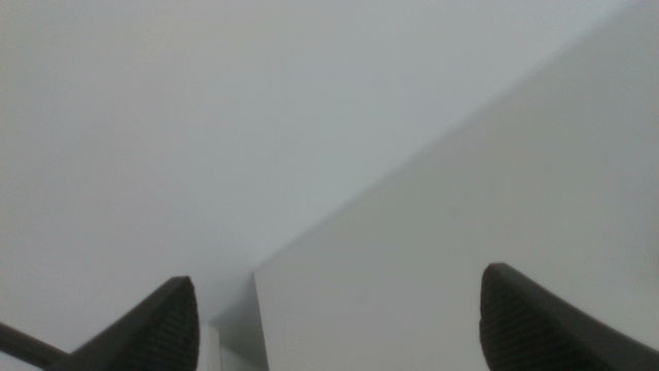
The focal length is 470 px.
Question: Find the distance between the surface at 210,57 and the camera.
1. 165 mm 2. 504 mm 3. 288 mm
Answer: 2.

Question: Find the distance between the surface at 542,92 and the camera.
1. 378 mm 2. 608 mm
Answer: 2.

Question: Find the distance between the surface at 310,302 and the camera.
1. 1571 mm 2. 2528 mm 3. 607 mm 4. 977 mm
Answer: 3.

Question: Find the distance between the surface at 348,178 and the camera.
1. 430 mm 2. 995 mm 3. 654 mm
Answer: 3.

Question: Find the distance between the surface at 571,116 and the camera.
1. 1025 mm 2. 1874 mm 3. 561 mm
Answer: 3.

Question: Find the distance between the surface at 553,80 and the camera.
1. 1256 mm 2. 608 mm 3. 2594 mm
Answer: 2.

